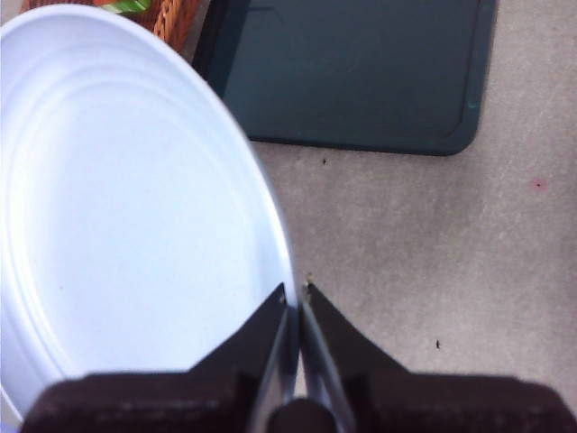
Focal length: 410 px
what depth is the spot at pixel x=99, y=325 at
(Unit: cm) About 19.5 cm.
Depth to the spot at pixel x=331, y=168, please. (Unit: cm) Close to 33.9 cm.
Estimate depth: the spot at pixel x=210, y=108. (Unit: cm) I'd estimate 13.6 cm.
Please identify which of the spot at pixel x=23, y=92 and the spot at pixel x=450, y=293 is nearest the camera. It looks like the spot at pixel x=23, y=92 is nearer.
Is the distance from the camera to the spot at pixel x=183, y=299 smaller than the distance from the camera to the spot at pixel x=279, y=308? No
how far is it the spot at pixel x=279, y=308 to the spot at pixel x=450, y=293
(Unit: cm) Roughly 21.5 cm in a straight line.
